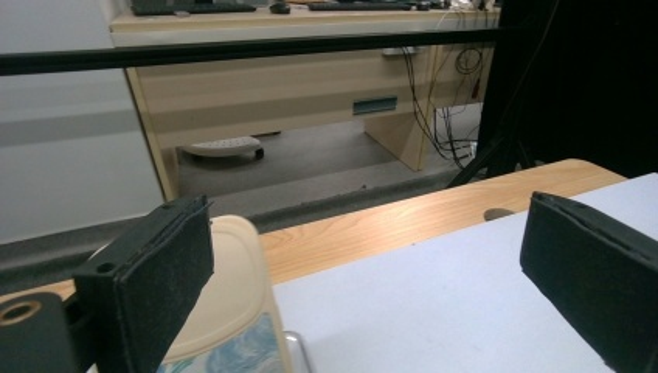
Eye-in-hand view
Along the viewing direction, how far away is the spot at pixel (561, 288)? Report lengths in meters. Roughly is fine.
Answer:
About 0.07 m.
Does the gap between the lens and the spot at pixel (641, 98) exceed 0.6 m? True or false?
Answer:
True.
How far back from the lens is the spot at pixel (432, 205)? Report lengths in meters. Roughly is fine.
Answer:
Maybe 0.43 m.
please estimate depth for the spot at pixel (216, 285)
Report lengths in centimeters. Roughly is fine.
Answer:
Depth: 16 cm.
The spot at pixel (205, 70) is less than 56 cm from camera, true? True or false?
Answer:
False.
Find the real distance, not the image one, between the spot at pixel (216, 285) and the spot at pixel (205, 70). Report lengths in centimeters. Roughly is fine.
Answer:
Approximately 115 cm.
